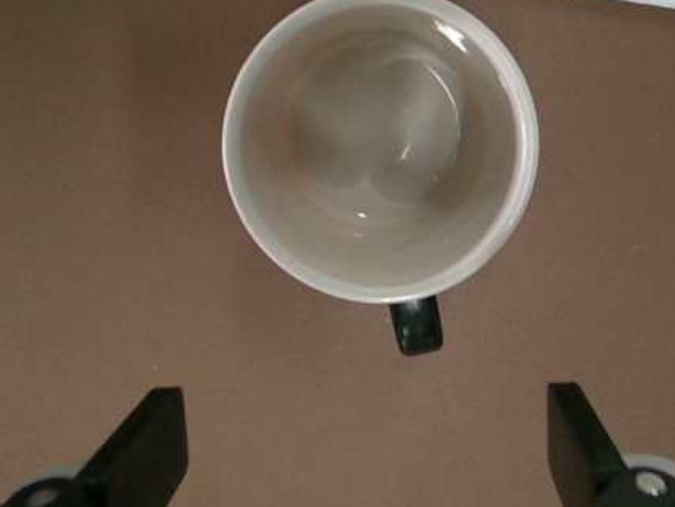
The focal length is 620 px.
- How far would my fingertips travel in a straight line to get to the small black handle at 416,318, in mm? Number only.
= 50
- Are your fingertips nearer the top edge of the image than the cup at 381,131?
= no
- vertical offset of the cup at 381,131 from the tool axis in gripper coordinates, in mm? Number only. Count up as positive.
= 64
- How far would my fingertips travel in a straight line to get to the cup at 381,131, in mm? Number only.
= 132
